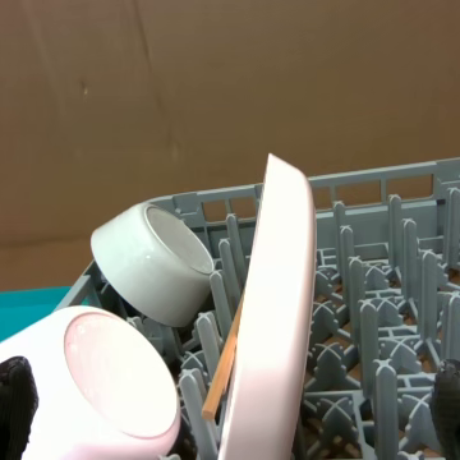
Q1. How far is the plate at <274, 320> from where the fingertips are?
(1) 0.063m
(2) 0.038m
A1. 2

